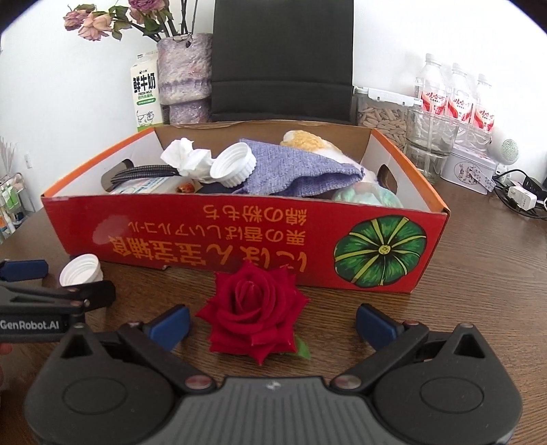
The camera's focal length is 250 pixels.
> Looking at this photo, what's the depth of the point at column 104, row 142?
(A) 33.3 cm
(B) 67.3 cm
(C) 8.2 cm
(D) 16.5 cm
(B) 67.3 cm
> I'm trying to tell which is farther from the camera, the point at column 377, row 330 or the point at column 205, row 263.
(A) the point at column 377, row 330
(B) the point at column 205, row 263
(B) the point at column 205, row 263
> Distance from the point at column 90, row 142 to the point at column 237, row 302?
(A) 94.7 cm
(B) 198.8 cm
(A) 94.7 cm
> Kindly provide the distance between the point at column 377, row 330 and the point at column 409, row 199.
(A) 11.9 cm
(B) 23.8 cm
(A) 11.9 cm
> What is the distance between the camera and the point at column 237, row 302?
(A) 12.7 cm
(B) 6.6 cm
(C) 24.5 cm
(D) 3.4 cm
(A) 12.7 cm
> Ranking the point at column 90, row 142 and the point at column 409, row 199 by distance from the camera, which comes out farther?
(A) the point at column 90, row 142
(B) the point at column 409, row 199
(A) the point at column 90, row 142
